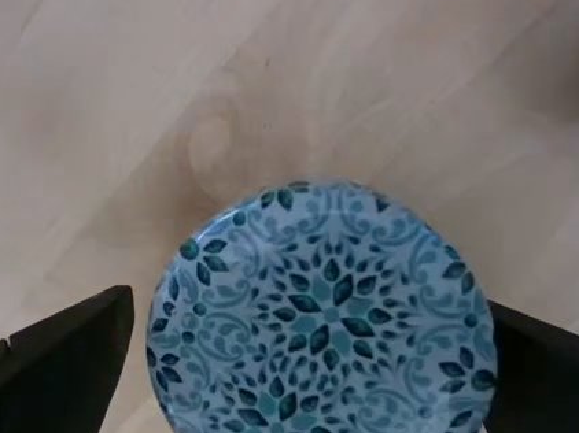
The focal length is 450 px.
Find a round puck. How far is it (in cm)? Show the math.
Position in the image: (323, 326)
Opposite edges: (147, 326), (494, 326)
Span in the image = 494 - 147 = 347 px
Actual span ≈ 6.3 cm
Depth = focal length * actual span / span in the image = 450 * 6.3 / 347 = 8.2 cm
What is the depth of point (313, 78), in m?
0.10
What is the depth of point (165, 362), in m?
0.09
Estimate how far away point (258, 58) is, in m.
0.11
